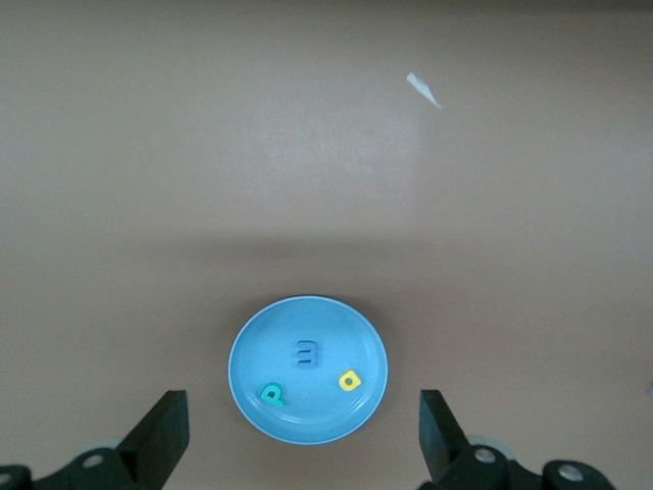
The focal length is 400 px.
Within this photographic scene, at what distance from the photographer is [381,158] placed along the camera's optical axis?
47.4 centimetres

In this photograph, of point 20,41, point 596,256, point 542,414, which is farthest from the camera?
point 542,414

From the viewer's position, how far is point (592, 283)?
50.9 cm

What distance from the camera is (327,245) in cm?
48.9

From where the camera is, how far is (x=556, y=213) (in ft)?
1.615

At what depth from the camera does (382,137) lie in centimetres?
47.0

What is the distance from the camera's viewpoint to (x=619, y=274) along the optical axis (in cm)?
50.8

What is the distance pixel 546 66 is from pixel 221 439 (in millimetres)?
621

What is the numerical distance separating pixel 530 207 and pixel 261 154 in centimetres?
33.6

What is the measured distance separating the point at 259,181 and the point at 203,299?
0.164 metres

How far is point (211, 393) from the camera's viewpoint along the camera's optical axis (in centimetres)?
51.4

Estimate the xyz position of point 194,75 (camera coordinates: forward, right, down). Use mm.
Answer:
(451, -155, -200)

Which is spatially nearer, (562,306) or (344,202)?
(344,202)

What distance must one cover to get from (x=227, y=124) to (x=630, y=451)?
696 mm

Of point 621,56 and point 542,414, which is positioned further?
point 542,414

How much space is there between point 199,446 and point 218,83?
0.464 m

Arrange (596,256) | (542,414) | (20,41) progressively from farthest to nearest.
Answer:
1. (542,414)
2. (596,256)
3. (20,41)

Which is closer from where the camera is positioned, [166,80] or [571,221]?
[166,80]

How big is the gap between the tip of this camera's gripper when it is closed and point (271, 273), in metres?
0.335

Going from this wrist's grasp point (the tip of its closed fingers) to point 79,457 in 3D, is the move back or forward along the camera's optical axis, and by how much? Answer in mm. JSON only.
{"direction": "back", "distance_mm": 60}

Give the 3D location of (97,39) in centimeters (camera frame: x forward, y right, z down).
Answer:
(44.1, -26.1, -23.6)

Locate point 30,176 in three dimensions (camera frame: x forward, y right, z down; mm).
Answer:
(461, -353, -86)

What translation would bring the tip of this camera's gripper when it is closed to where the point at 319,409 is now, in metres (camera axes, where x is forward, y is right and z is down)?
(0.351, -0.002, 0.147)

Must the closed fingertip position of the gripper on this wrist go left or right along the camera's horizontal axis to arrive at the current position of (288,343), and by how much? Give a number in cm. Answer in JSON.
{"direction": "left", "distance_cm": 4.2}

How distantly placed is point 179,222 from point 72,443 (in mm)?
333

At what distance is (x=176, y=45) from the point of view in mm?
445

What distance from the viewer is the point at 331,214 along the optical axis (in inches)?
19.02
